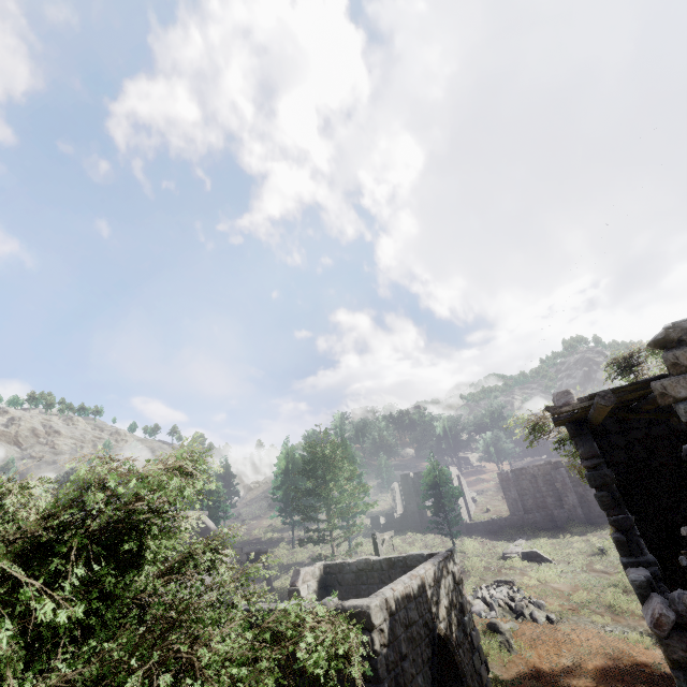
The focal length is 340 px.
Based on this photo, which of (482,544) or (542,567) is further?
(482,544)

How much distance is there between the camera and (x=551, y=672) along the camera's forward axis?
12.9 meters

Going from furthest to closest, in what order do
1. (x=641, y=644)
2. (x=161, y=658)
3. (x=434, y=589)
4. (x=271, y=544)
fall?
(x=271, y=544) > (x=641, y=644) > (x=434, y=589) > (x=161, y=658)

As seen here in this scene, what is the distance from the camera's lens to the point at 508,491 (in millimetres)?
36031

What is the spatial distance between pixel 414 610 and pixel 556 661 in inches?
392

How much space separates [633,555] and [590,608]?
16.2 meters

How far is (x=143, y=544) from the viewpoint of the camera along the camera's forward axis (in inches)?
176

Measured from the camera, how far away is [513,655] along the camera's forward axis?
14039 millimetres

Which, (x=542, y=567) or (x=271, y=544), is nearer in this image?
(x=542, y=567)

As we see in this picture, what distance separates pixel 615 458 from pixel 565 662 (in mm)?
9772

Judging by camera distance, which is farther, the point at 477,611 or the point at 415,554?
the point at 477,611

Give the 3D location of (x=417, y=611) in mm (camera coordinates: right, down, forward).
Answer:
(1843, 6713, 8609)

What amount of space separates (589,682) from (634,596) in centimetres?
993

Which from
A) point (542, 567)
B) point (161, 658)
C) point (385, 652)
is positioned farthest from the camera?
point (542, 567)

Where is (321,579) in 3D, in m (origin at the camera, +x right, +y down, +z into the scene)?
(-0.88, 9.44, 13.76)

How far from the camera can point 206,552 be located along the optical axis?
6.21 meters

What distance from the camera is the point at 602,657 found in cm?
1331

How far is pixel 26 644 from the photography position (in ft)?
12.1

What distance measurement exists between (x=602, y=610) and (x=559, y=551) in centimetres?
1086

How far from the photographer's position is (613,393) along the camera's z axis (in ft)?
21.4

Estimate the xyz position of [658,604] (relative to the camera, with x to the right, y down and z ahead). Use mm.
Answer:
(4539, 3766, 4949)

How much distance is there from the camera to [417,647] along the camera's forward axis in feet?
26.5

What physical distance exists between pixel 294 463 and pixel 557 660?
32.3 m
